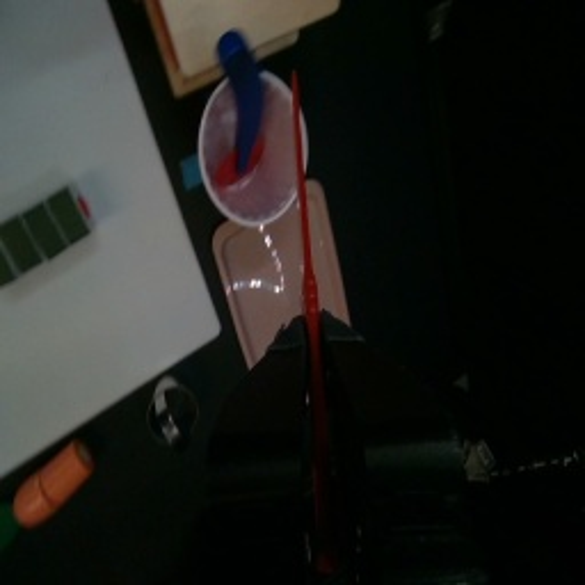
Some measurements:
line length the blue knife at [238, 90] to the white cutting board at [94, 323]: 253 millimetres
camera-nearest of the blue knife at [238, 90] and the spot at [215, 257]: The blue knife at [238, 90]
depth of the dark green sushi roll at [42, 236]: 329 millimetres
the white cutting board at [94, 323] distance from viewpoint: 397 millimetres
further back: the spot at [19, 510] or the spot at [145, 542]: The spot at [145, 542]
